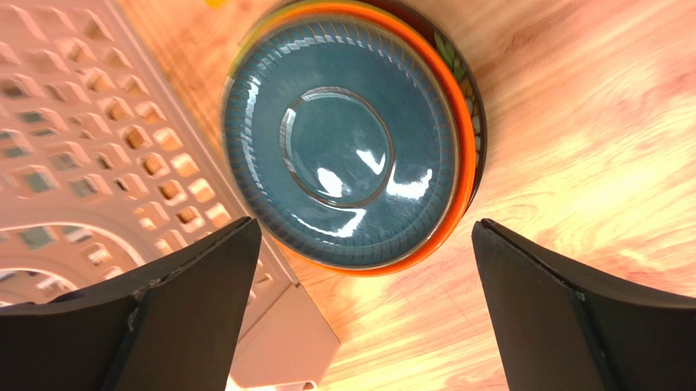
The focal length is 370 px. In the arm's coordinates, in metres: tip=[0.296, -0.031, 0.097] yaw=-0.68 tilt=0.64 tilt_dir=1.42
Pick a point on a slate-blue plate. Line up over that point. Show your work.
Slate-blue plate: pixel (339, 132)
Where the gripper would land: (401, 181)
Offset right in the image ≈ -0.036 m
Offset up in the image ≈ 0.024 m
Image right, in the arm's axes = (cos(yaw), sin(yaw)) = (cos(-0.68), sin(-0.68)) = (0.778, -0.629)
Image up, in the arm's axes = (-sin(yaw), cos(yaw)) = (0.629, 0.778)
Move = offset right * image right + offset up * image up = -0.036 * (0.778, -0.629) + 0.024 * (0.629, 0.778) = (-0.013, 0.041) m
Target = tip + move = (0.296, -0.031) + (-0.013, 0.041) = (0.283, 0.010) m
Length of the move = sqrt((-0.013)^2 + 0.041^2) = 0.043 m
Lined up already (within 0.02 m)? 0.043 >= 0.02, so no
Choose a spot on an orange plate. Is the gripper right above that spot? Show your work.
Orange plate: pixel (316, 6)
Where the gripper would land: (401, 181)
Offset right in the image ≈ -0.043 m
Offset up in the image ≈ 0.086 m
Image right, in the arm's axes = (cos(yaw), sin(yaw)) = (cos(-0.68), sin(-0.68)) = (0.778, -0.629)
Image up, in the arm's axes = (-sin(yaw), cos(yaw)) = (0.629, 0.778)
Move = offset right * image right + offset up * image up = -0.043 * (0.778, -0.629) + 0.086 * (0.629, 0.778) = (0.021, 0.094) m
Target = tip + move = (0.296, -0.031) + (0.021, 0.094) = (0.317, 0.063) m
Length of the move = sqrt(0.021^2 + 0.094^2) = 0.096 m
Lined up (within 0.02 m)? 0.096 >= 0.02, so no
